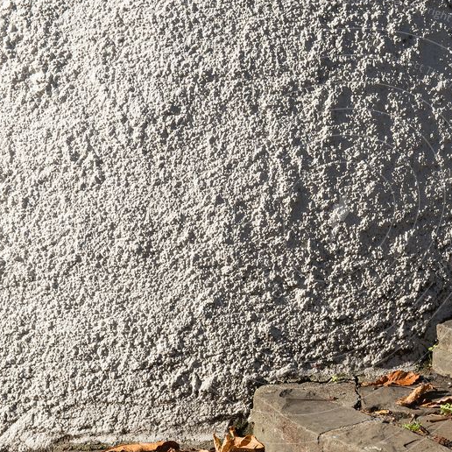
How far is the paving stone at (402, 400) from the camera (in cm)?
286.3
